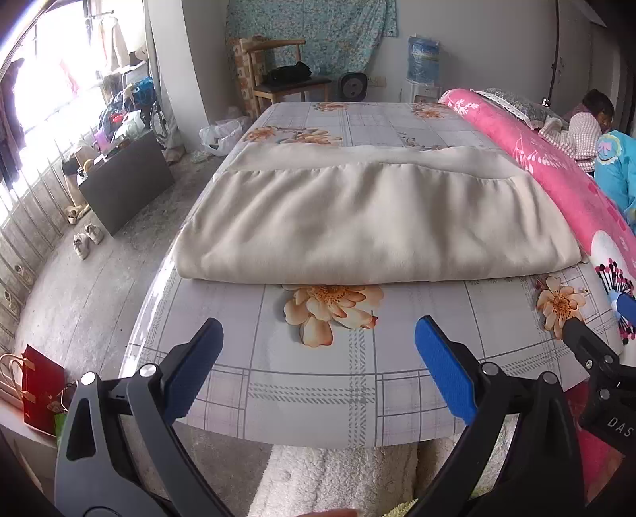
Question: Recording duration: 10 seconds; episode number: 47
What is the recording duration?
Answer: 10 seconds

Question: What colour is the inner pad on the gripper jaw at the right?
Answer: The pad on the right jaw is blue.

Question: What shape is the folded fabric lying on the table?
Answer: It is a wide, roughly rectangular shape with rounded corners.

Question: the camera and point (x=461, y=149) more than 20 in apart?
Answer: No.

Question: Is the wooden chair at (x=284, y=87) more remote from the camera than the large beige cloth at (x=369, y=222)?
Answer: Yes.

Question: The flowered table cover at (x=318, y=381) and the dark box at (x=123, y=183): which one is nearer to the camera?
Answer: It's the flowered table cover.

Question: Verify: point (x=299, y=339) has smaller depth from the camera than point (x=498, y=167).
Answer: Yes.

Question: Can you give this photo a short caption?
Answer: Folded cloth on a floral-covered table

